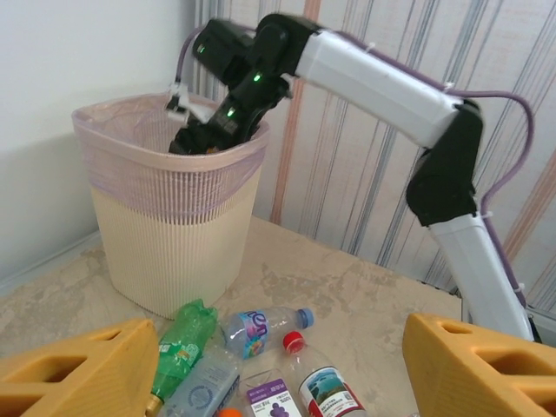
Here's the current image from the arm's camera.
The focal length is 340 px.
Compared with the fingertips, the bin at x=175, y=212 sits off to the side by 13.1 cm left.
Depth-wise, along the approach, the bin at x=175, y=212 lies in front of the fingers by 31.7 cm.
